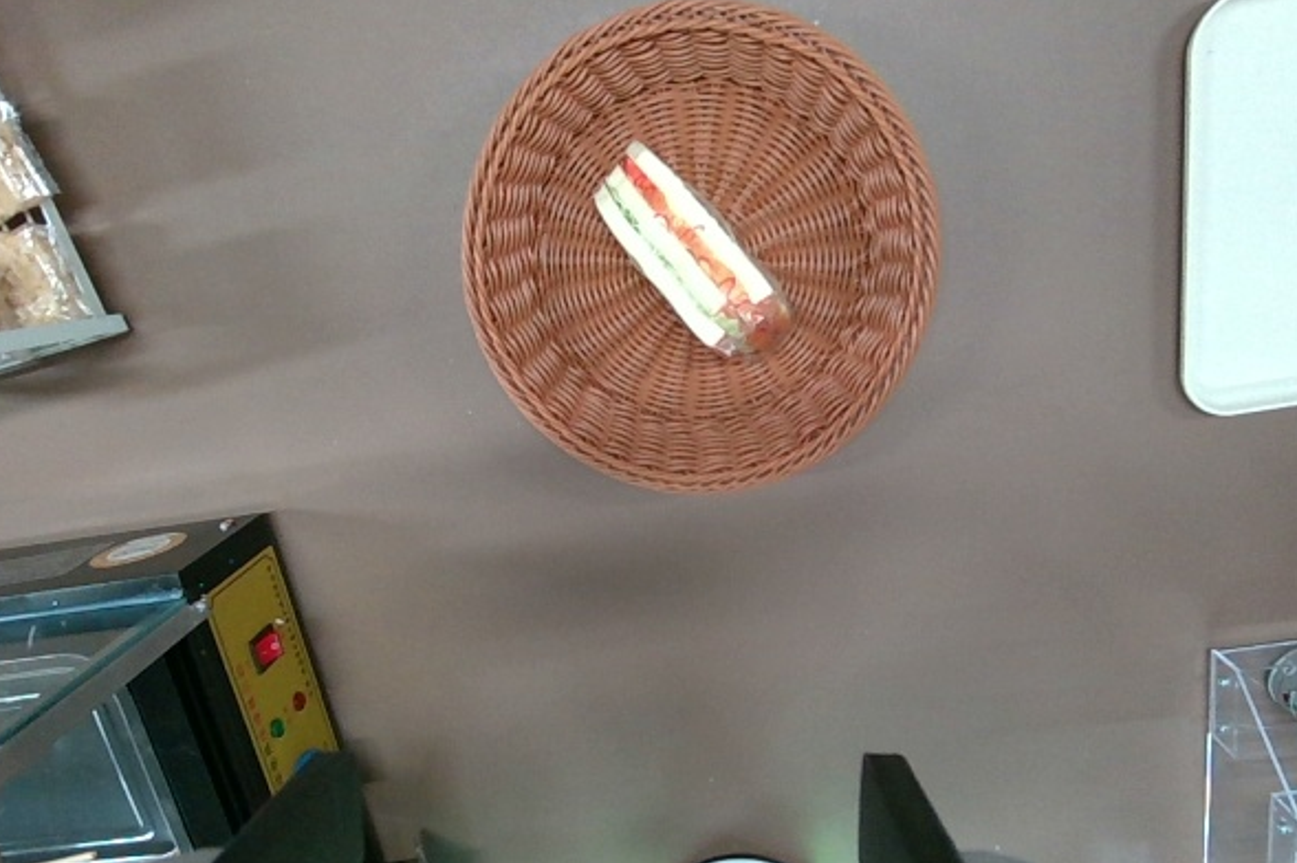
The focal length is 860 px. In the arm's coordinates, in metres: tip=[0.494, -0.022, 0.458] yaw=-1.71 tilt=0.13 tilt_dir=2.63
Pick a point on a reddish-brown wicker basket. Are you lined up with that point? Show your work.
Reddish-brown wicker basket: pixel (542, 351)
Spot straight below the gripper: (688, 384)
Error right in the picture: about -0.097 m
Error up in the picture: about 0.027 m
Picture right, in the arm's axes = (cos(yaw), sin(yaw)) = (cos(-1.71), sin(-1.71)) = (-0.139, -0.990)
Picture up, in the arm's axes = (-sin(yaw), cos(yaw)) = (0.990, -0.139)
Move = error right * picture right + error up * picture up = -0.097 * (-0.139, -0.990) + 0.027 * (0.990, -0.139) = (0.040, 0.092) m
Goal = tip + move = (0.494, -0.022) + (0.040, 0.092) = (0.534, 0.070) m
Distance to move = sqrt(0.040^2 + 0.092^2) = 0.100 m
Lined up (within 0.02 m)? 0.100 >= 0.02, so no
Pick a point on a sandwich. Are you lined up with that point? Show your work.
Sandwich: pixel (690, 249)
Spot straight below the gripper: (688, 384)
Error right in the picture: about 0.005 m
Error up in the picture: about 0.092 m
Picture right, in the arm's axes = (cos(yaw), sin(yaw)) = (cos(-1.71), sin(-1.71)) = (-0.139, -0.990)
Picture up, in the arm's axes = (-sin(yaw), cos(yaw)) = (0.990, -0.139)
Move = error right * picture right + error up * picture up = 0.005 * (-0.139, -0.990) + 0.092 * (0.990, -0.139) = (0.090, -0.018) m
Goal = tip + move = (0.494, -0.022) + (0.090, -0.018) = (0.584, -0.040) m
Distance to move = sqrt(0.090^2 + (-0.018)^2) = 0.092 m
Lined up (within 0.02 m)? 0.092 >= 0.02, so no
